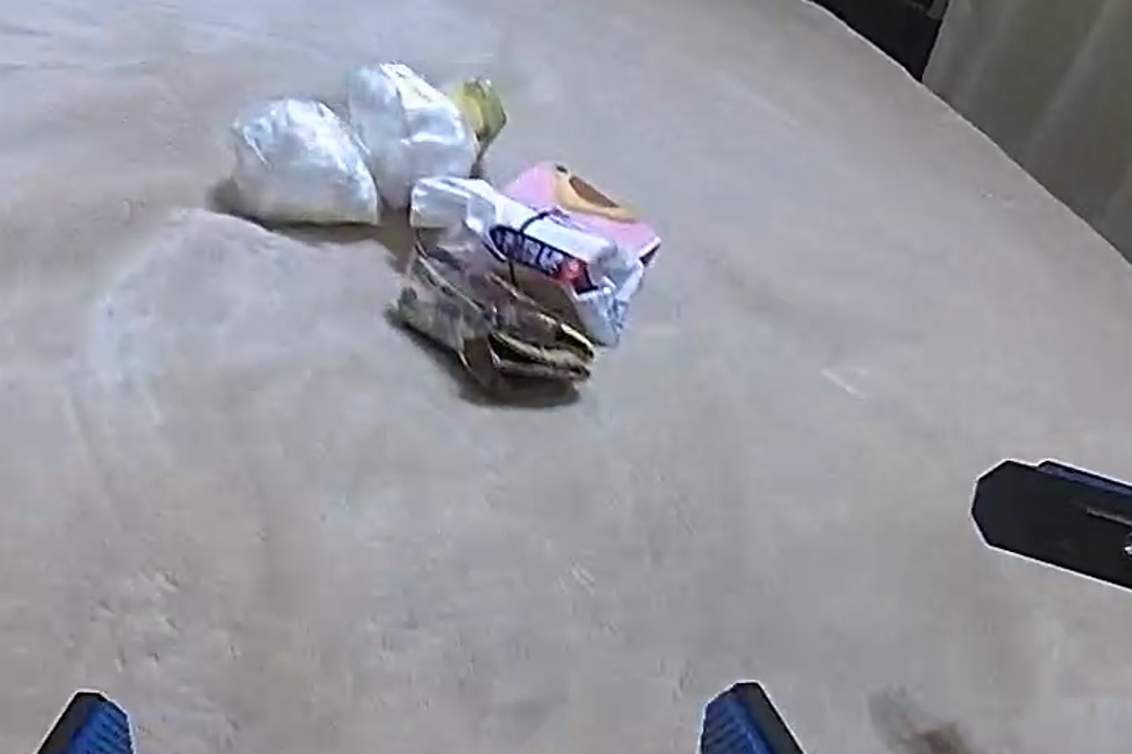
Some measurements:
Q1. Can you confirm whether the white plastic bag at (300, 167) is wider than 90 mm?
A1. No.

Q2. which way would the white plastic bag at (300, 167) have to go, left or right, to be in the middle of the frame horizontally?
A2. right

